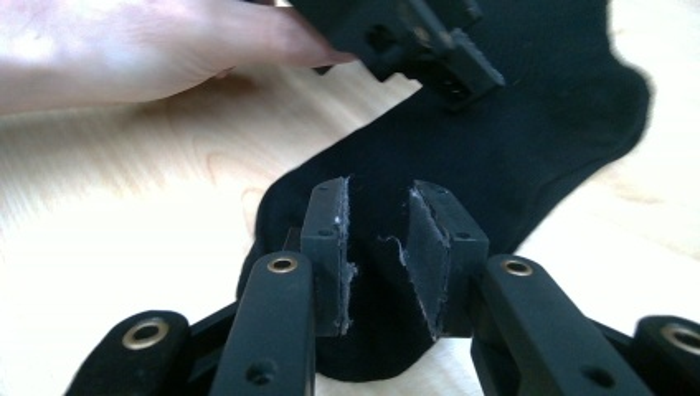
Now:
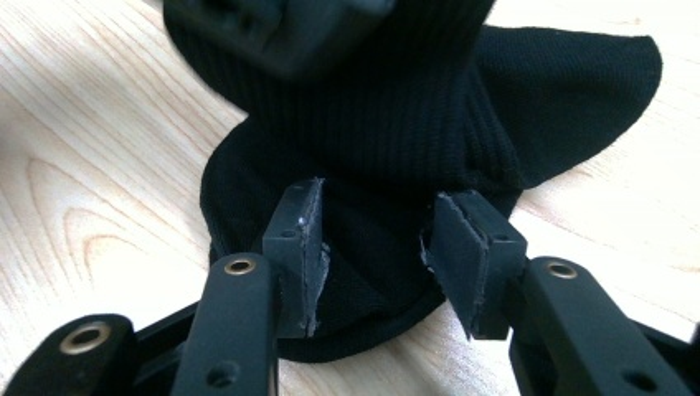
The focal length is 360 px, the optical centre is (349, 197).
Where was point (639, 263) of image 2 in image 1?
[593, 192]
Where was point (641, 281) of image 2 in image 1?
[592, 202]
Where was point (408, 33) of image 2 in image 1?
moved
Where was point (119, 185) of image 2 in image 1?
[229, 122]
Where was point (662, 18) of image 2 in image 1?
[642, 30]
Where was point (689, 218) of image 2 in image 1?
[635, 167]
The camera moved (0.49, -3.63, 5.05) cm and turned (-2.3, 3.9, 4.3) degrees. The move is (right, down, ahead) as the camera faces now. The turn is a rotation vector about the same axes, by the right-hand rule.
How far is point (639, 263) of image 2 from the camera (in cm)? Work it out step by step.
Same point in image 1: (593, 192)
Lens distortion: small
With the camera's turn undone = (593, 192) rotated by (2.3, -3.9, -4.3) degrees = (558, 161)
Disparity in y = 161 - 263 = -102 px
Pixels from centre = 161 - 197 = -36 px
Depth = (focal length × move down - pixels from centre × move ahead) / disparity = (360 × (-3.63) - (-36) × 5.05) / (-102) = (-1306.8 - (-181.8)) / (-102) = -1125 / (-102) = 11.0 cm
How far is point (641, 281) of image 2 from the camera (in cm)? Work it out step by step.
Same point in image 1: (592, 202)
Lens distortion: small
With the camera's turn undone = (592, 202) rotated by (2.3, -3.9, -4.3) degrees = (557, 171)
Disparity in y = 171 - 281 = -110 px
Pixels from centre = 171 - 197 = -26 px
Depth = (focal length × move down - pixels from centre × move ahead) / disparity = (360 × (-3.63) - (-26) × 5.05) / (-110) = (-1306.8 - (-131.3)) / (-110) = -1175.5 / (-110) = 10.7 cm
